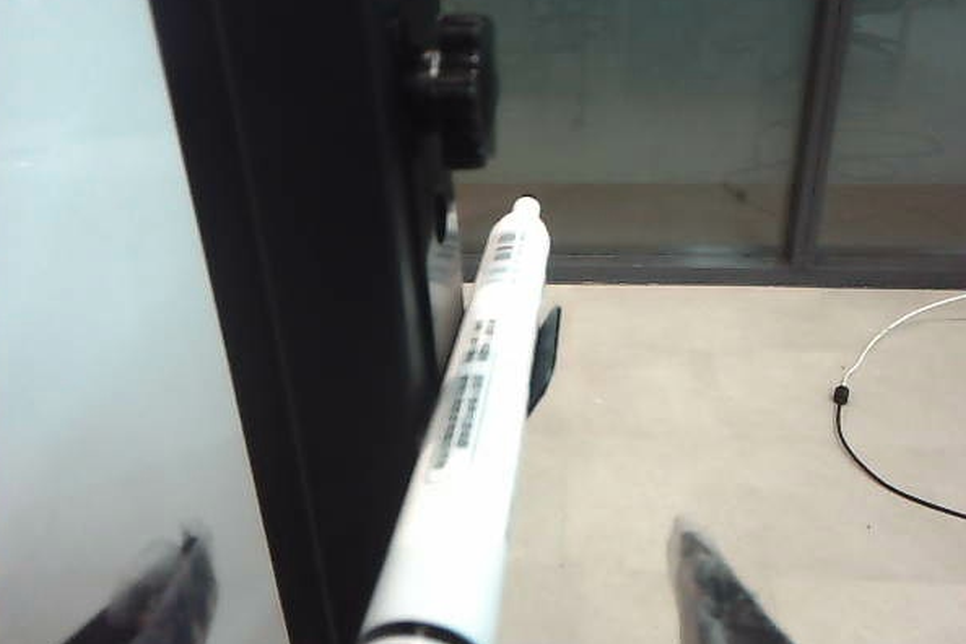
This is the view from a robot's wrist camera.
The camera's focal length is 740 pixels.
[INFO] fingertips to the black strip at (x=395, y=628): 1.6 cm
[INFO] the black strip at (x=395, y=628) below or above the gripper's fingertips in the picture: below
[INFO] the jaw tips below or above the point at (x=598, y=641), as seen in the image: above
